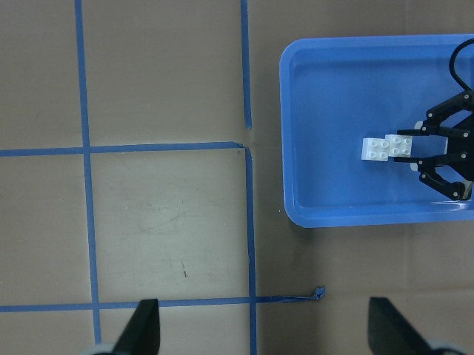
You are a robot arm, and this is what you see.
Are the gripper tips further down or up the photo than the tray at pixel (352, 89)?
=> down
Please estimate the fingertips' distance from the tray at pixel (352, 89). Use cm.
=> 42.8
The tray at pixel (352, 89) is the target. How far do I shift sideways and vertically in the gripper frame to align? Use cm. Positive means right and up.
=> (15.7, 15.3)
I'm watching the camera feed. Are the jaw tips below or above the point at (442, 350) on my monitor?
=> above
